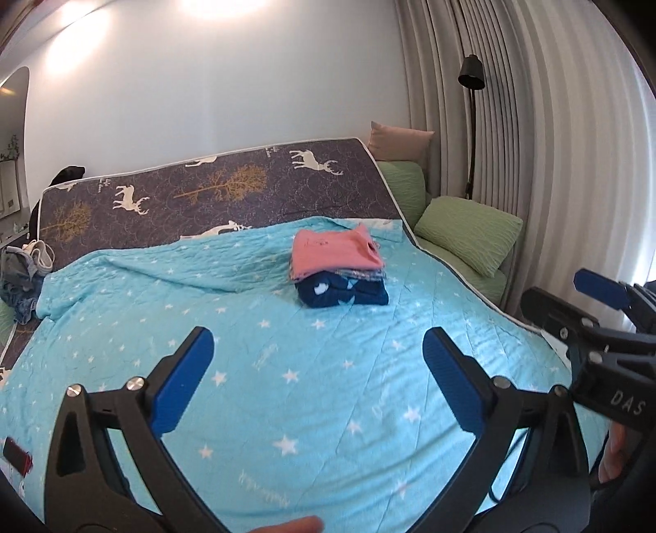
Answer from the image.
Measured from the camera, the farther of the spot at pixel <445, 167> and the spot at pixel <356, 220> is the spot at pixel <445, 167>.
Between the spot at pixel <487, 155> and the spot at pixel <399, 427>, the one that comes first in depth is the spot at pixel <399, 427>.
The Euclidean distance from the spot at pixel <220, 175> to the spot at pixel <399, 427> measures 114.0 centimeters.
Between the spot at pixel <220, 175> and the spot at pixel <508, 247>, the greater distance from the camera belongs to the spot at pixel <220, 175>.
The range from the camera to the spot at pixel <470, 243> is 86.0 centimeters.
